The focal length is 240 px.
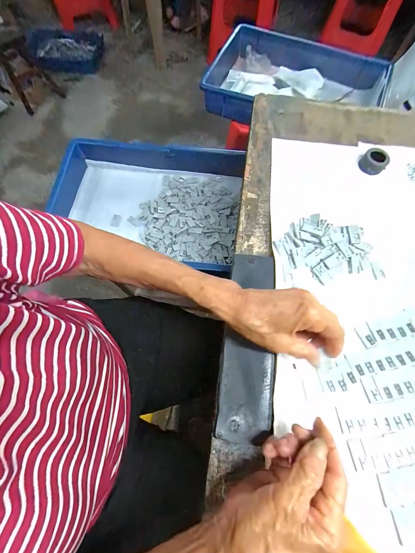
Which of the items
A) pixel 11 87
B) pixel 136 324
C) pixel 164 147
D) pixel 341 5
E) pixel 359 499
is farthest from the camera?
pixel 11 87

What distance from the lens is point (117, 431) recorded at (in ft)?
0.95

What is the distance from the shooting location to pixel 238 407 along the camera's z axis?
0.26 metres

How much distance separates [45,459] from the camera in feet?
0.66

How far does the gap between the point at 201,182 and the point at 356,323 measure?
1.488ft

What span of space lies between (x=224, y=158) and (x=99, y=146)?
0.29 metres

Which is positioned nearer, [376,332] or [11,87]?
[376,332]

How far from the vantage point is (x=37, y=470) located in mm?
195

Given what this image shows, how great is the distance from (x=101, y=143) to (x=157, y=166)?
128 millimetres

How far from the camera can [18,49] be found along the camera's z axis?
1.65 m

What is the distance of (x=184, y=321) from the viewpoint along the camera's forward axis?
469 millimetres

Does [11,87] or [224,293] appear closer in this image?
[224,293]

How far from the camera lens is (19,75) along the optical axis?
1725mm

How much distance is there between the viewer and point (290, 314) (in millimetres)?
207

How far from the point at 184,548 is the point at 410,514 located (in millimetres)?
224

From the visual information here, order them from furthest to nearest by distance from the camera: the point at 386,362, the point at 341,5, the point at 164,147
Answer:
the point at 341,5
the point at 164,147
the point at 386,362

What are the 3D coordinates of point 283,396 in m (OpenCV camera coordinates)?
(0.083, 0.132, 0.261)

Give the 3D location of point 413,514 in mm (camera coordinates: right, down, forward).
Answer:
(204, 236, 236)

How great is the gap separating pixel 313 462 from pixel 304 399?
3.06 inches

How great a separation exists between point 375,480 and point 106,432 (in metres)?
0.29

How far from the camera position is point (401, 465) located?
249 millimetres

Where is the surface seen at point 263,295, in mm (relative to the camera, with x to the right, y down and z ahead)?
(53, 18, 225)

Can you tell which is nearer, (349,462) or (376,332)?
(349,462)
